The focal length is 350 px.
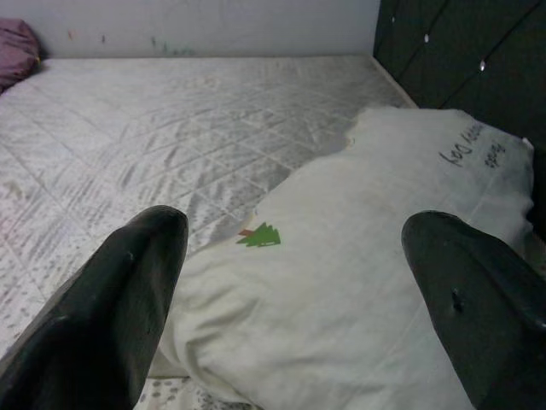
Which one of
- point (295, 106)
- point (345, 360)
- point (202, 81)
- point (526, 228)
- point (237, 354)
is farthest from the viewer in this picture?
point (202, 81)

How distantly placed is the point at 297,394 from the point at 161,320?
9.47 inches

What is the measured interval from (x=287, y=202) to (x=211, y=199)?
0.267 m

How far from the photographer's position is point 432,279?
88 millimetres

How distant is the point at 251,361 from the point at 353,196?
0.200 metres

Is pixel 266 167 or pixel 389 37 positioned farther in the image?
pixel 389 37

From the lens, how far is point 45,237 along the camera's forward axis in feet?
1.855

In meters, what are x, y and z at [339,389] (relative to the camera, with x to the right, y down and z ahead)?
(0.051, 0.146, 0.273)

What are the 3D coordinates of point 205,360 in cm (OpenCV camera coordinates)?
(-6.7, 14.9, 33.4)

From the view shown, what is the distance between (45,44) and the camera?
1296 mm

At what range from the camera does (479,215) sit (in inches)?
14.85

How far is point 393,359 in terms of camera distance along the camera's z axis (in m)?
0.273

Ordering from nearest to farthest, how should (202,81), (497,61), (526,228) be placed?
(526,228) → (497,61) → (202,81)

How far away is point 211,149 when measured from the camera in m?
0.785

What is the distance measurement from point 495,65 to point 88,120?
3.044 ft

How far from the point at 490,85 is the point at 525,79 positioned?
0.275 ft

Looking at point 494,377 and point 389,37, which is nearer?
point 494,377

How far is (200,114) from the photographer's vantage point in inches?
36.42

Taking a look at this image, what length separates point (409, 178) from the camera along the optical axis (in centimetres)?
40.5

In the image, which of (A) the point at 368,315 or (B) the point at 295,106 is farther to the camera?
(B) the point at 295,106

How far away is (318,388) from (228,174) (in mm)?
493

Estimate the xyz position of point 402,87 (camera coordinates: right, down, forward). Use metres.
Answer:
(0.382, -0.352, 1.042)

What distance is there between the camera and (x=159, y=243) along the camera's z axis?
0.082 meters
